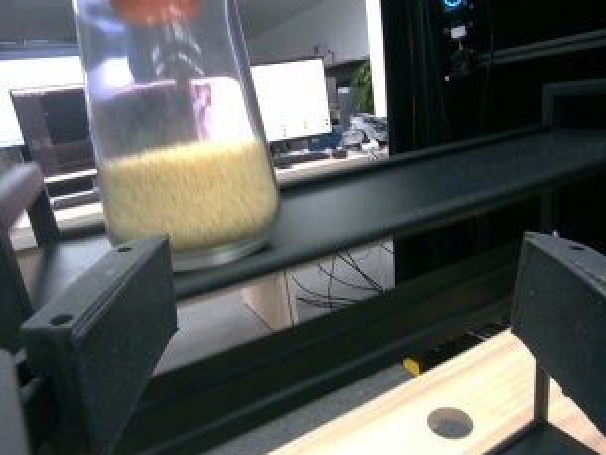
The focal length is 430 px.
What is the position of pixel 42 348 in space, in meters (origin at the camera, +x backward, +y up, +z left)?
(-0.062, -0.017, 0.037)

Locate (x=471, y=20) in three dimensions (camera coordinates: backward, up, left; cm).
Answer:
(-113.1, 54.9, -44.9)

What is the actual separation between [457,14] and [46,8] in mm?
4328

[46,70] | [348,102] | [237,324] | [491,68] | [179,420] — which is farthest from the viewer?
[348,102]

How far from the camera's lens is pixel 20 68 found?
3.434m

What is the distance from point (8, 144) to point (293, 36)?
3617 mm

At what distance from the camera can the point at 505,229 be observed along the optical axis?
1.270 m

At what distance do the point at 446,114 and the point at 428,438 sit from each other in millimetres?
1030

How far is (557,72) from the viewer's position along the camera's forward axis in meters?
1.020

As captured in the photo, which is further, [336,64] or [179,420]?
[336,64]

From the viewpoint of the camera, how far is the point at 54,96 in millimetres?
1540

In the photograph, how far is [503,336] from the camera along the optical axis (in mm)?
559

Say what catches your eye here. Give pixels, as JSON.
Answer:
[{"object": "jar", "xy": [187, 175]}]

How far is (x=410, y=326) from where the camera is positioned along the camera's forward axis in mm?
287

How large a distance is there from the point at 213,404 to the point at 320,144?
1669mm

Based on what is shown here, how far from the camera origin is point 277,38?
5.924 meters

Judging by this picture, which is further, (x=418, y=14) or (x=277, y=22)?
(x=277, y=22)

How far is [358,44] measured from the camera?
4875 mm
